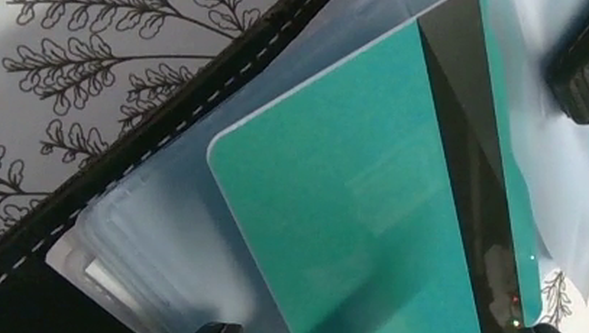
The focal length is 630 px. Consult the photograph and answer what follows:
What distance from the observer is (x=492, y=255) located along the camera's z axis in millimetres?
117

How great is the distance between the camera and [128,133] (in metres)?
0.098

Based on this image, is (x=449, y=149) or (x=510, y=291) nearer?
(x=449, y=149)

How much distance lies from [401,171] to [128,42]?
0.162ft

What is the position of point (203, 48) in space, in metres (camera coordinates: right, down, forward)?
(-0.016, -0.021, 0.111)

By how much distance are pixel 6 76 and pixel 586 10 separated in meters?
0.097

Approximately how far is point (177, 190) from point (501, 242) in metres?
0.065

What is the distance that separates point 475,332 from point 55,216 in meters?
0.080

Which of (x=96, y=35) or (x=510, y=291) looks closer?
(x=96, y=35)

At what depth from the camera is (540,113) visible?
11.7 centimetres

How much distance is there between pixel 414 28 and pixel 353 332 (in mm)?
49

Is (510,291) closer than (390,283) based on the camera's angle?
No

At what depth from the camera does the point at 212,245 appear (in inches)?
3.52

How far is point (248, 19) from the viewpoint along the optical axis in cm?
11.5

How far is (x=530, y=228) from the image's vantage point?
0.410 ft

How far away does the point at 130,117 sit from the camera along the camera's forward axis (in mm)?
106

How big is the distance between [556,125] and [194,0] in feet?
0.242

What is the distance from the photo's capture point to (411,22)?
8.6 centimetres

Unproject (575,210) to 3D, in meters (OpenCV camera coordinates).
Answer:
(0.064, 0.010, 0.136)

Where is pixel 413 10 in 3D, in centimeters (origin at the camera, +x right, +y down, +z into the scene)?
(1.7, -2.3, 8.9)

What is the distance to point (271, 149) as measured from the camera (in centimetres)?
8.1
